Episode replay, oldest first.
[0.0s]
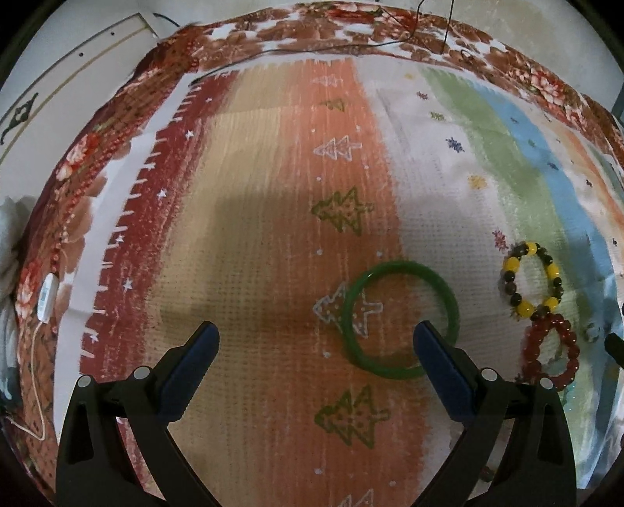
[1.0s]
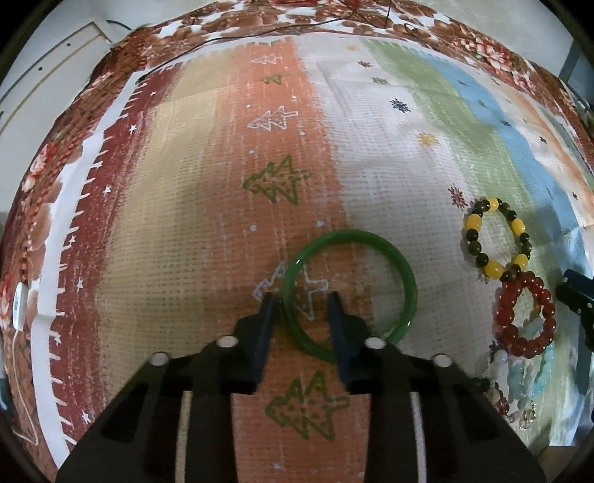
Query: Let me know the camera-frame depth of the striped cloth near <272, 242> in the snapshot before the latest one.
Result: 16.0 centimetres
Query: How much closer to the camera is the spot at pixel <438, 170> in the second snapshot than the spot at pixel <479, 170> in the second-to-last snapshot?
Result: 3.8 centimetres
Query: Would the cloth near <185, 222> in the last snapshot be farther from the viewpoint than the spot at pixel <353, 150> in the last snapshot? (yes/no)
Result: no
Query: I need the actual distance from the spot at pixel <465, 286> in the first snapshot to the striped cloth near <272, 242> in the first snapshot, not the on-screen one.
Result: 13.7 centimetres
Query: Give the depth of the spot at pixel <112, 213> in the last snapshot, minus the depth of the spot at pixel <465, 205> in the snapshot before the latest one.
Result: -2.7 centimetres
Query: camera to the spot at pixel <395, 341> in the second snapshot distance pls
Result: 10.5 centimetres
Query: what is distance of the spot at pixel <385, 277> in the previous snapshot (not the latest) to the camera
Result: 14.7 centimetres
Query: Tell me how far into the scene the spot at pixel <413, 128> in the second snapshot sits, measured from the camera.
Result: 16.9 centimetres
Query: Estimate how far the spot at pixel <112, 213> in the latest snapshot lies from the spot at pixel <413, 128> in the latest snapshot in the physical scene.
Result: 27.3 centimetres
